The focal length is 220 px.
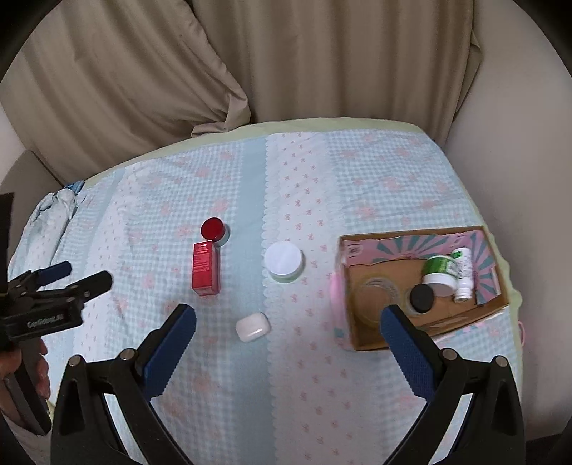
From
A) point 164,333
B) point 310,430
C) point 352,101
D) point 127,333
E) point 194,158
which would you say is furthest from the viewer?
point 352,101

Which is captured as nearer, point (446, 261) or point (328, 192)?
point (446, 261)

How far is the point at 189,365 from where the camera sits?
33.6cm

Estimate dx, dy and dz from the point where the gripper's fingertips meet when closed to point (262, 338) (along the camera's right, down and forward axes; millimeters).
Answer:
(-44, 129, 229)

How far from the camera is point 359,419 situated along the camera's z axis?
26.1cm

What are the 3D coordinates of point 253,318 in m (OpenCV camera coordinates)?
(-0.058, 0.130, 0.365)

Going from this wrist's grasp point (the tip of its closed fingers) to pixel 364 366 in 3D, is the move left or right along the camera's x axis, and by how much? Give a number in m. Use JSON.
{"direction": "right", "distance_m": 0.128}

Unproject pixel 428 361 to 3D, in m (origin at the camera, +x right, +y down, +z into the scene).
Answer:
(0.052, 0.043, 0.060)

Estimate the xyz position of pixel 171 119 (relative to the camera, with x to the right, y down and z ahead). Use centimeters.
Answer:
(-46.3, -49.6, 68.6)

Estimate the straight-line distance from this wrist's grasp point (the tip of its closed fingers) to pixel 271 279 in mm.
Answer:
286

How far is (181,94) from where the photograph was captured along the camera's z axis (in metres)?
0.578

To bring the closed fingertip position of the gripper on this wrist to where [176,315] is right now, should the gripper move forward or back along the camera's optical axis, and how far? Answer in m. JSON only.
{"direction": "back", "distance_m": 0.038}

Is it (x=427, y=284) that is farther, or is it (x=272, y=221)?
(x=272, y=221)

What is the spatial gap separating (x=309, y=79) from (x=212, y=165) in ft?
1.489

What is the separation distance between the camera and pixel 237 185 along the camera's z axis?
53.8cm

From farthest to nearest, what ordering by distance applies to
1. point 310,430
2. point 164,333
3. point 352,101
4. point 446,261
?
1. point 352,101
2. point 446,261
3. point 310,430
4. point 164,333

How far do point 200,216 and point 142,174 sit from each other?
36.6 centimetres

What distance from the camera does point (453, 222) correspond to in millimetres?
415

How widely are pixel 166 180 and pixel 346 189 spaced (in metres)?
0.523

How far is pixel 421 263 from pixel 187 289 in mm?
476

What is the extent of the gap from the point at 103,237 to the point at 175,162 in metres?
0.340

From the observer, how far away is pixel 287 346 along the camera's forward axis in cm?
34.7

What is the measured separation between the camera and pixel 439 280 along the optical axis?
1.004 feet

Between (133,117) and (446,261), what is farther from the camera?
(133,117)

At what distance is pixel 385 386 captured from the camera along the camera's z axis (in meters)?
0.285

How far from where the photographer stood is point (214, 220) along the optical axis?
45.0cm

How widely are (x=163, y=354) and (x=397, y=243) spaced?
0.359 meters
